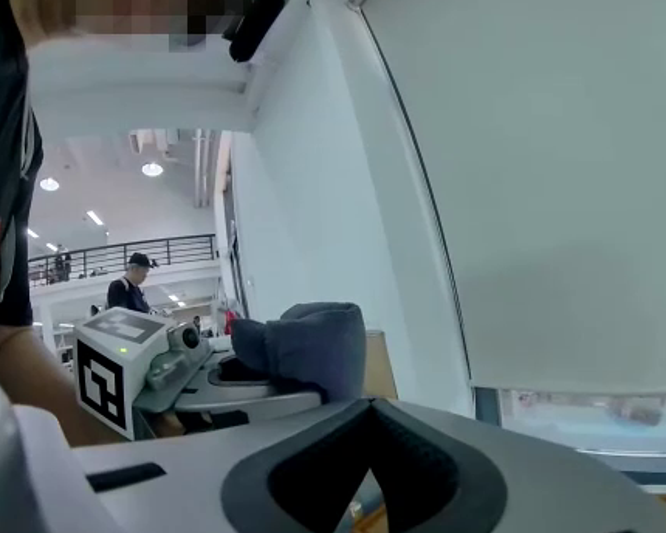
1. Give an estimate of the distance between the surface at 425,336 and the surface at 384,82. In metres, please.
0.967 metres
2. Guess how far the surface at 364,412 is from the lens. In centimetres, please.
8.9 centimetres
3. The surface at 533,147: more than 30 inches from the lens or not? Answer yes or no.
no
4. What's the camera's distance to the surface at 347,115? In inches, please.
28.4 inches
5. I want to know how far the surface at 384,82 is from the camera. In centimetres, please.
80.8 centimetres
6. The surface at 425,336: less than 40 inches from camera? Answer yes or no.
yes
